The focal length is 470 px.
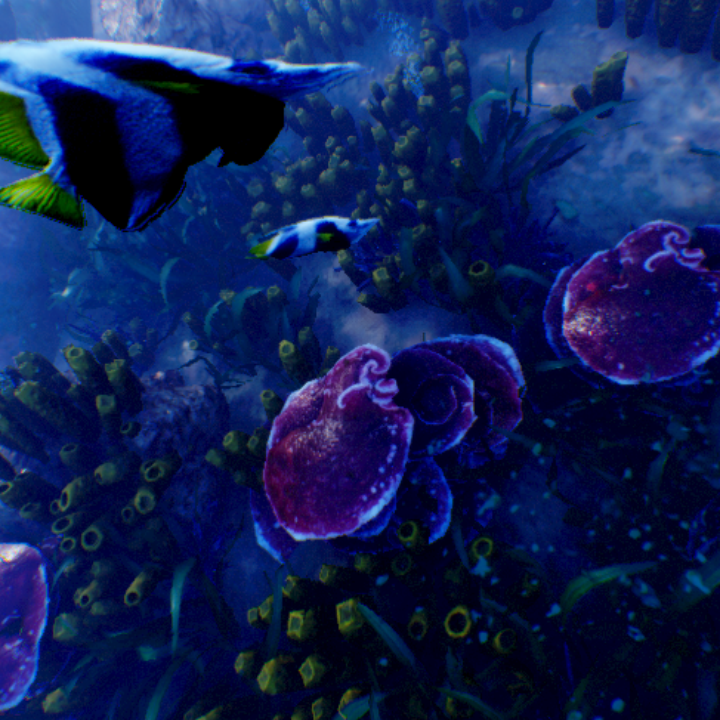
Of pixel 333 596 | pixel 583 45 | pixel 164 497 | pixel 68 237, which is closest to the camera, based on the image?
pixel 333 596

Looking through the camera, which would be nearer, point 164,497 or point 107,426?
point 107,426

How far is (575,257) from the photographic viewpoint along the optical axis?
3776 millimetres

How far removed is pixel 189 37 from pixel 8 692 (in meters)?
6.55

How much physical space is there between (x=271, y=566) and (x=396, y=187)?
3.27 metres

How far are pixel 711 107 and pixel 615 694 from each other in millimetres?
4080

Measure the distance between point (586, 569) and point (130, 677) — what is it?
3120 millimetres

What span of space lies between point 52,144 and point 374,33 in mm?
6065

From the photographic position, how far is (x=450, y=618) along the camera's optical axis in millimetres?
2507

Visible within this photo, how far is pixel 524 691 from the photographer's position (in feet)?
7.92

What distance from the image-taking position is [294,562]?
131 inches

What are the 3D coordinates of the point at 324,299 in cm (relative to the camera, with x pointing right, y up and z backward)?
(-35, 60, -457)

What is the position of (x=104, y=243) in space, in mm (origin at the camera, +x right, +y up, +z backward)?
(-2901, 1329, -5157)

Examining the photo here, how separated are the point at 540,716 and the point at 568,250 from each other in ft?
10.0

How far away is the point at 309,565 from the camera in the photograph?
10.7 feet

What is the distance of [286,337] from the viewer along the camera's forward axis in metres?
4.00

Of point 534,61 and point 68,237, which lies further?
point 68,237

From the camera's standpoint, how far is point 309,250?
2.29 m

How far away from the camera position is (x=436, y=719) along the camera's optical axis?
7.57 feet

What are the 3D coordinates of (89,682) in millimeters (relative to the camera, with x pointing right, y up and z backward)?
(-1758, -2078, -3106)

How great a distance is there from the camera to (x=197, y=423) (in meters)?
3.79

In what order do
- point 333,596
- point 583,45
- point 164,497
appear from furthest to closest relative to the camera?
point 583,45 > point 164,497 > point 333,596

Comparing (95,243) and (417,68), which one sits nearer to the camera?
(417,68)
